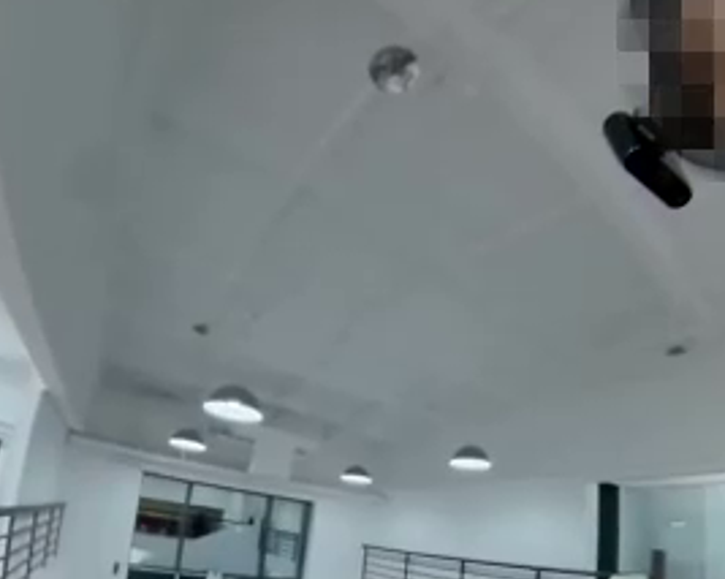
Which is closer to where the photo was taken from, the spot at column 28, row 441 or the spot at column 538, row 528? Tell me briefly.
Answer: The spot at column 28, row 441.
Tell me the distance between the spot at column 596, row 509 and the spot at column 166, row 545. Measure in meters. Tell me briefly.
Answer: Straight line: 7.7 meters.
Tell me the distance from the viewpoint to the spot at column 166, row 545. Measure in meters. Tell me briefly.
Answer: About 6.5 meters.
